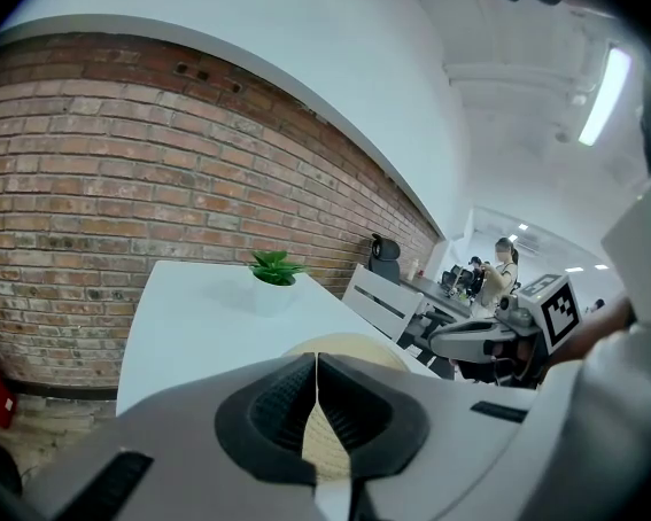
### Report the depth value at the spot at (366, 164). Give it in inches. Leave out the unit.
36.8

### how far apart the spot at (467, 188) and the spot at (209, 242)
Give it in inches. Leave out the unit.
121.7

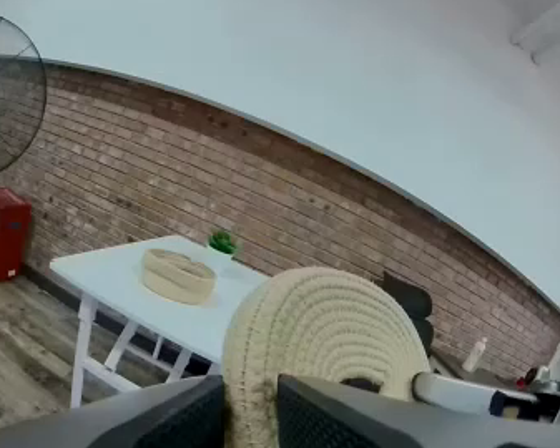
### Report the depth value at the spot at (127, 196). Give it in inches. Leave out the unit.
48.6

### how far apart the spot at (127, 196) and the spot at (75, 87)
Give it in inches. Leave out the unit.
32.9

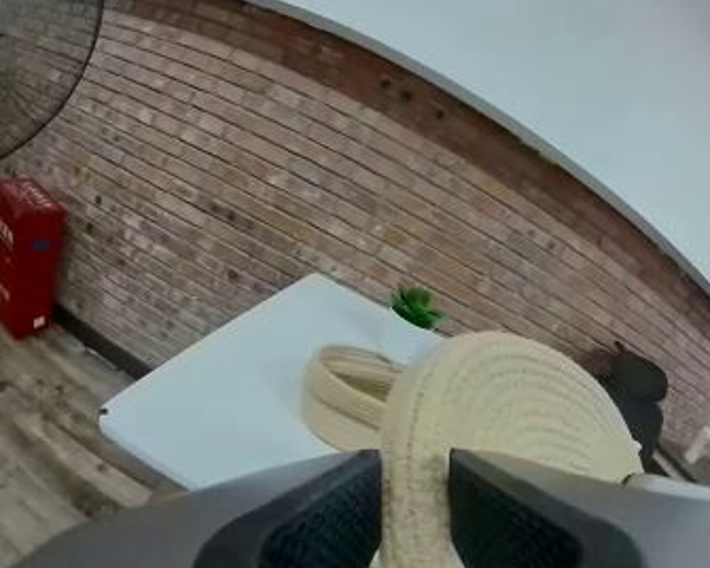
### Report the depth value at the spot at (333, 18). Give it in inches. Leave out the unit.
29.9

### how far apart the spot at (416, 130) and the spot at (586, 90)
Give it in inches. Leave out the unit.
20.9

